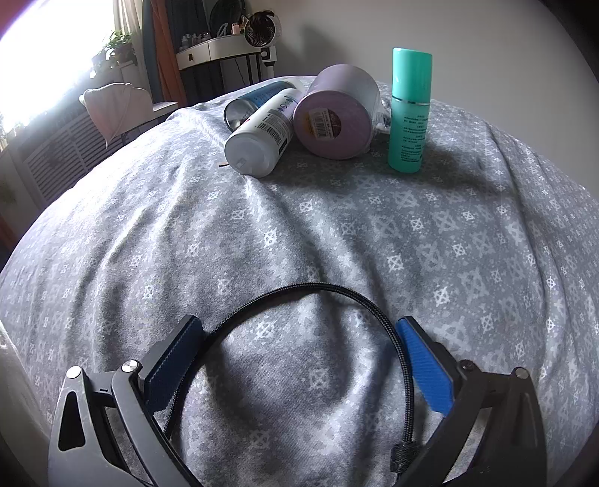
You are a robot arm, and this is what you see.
**Question:** What's nearer the camera in this picture, pixel 391,331 or pixel 327,142?
**Answer:** pixel 391,331

**Question:** Which object lies further away from the lens, pixel 229,171 or pixel 444,310?
**Answer:** pixel 229,171

**Question:** What's the distance to pixel 456,288 from the camera position in millimeters? Just the number.
**Answer:** 108

**Question:** Say the depth of pixel 262,426. Answer in millimeters. Just the number.
**Answer:** 75

**Question:** Estimate how far pixel 262,426 lies from pixel 456,288 in the physical scene. Answer in millimeters. Just the number.
**Answer:** 124

